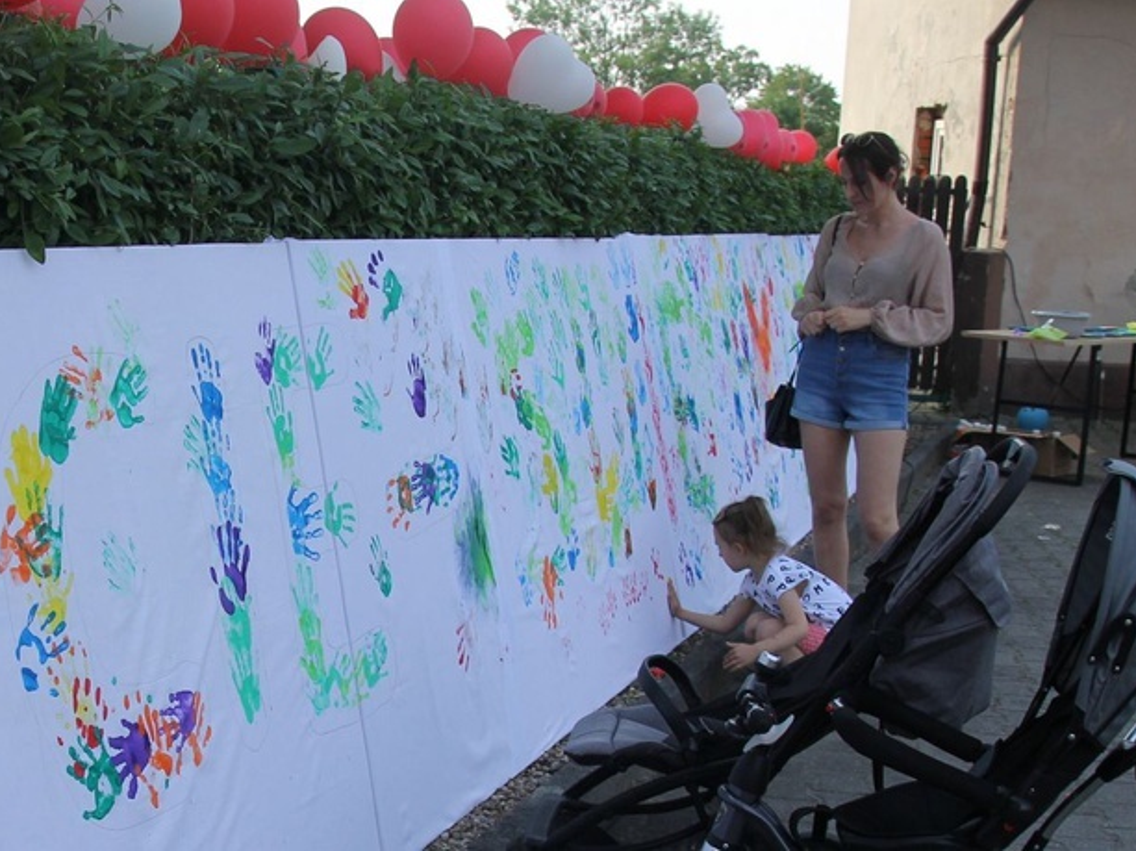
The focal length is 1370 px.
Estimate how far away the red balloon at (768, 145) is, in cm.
925.8
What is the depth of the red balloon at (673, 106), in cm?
780.5
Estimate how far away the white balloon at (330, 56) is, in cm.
465.2
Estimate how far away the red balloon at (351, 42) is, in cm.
508.2
